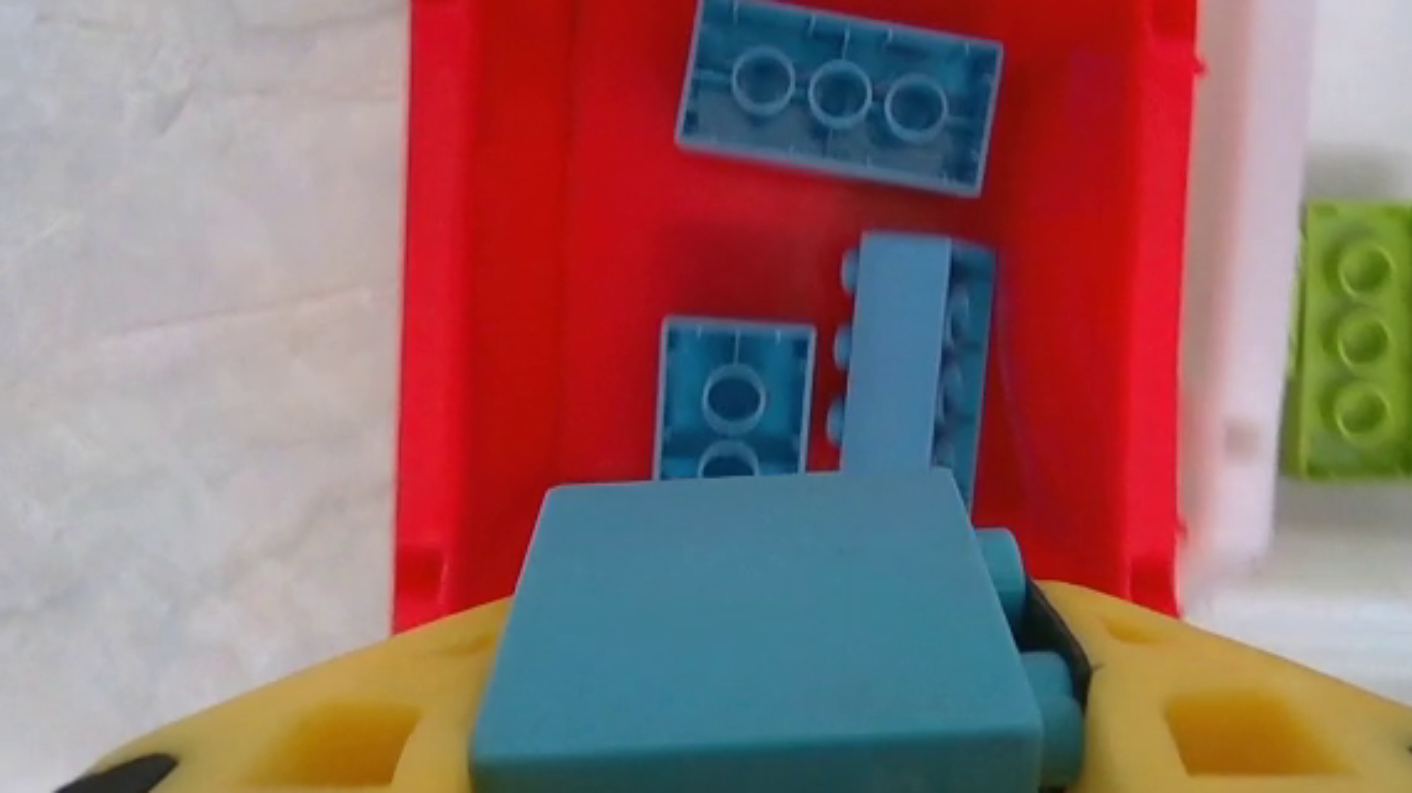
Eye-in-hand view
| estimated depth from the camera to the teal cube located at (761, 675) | 6 centimeters |
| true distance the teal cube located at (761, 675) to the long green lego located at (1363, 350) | 20 centimeters |
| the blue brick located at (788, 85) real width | 3 centimeters |
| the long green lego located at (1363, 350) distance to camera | 22 centimeters |
